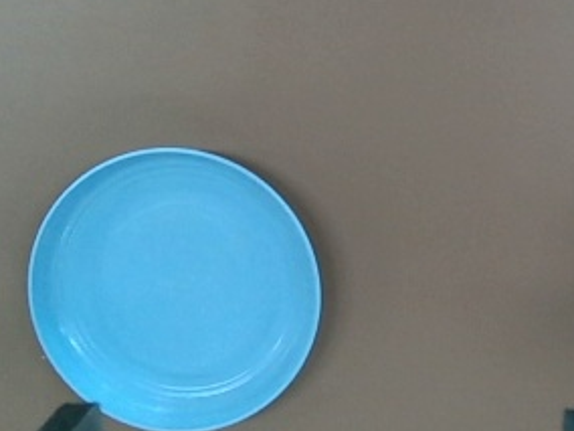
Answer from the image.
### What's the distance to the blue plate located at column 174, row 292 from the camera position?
About 57 cm

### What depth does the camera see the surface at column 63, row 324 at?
About 58 cm

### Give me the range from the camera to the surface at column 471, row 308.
About 54 cm

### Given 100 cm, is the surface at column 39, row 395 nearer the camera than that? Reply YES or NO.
YES

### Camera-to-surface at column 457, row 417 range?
About 56 cm

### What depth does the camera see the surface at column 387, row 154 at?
About 53 cm

